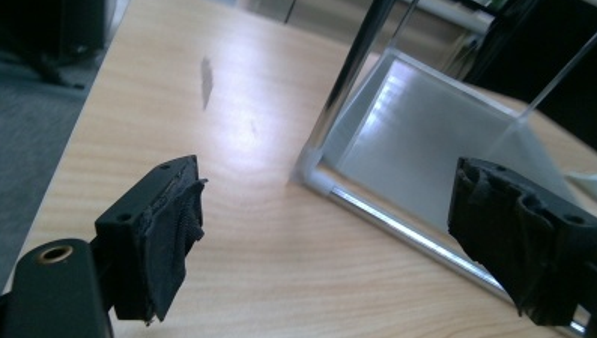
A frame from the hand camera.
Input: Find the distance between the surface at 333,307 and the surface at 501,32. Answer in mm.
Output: 1958 mm
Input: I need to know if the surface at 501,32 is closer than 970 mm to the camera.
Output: no
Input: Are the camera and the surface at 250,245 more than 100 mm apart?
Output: yes
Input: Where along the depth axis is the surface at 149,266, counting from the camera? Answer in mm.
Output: 68 mm
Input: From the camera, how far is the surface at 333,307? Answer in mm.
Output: 151 mm
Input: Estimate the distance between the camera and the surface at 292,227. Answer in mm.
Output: 180 mm
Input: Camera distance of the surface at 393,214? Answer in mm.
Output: 225 mm
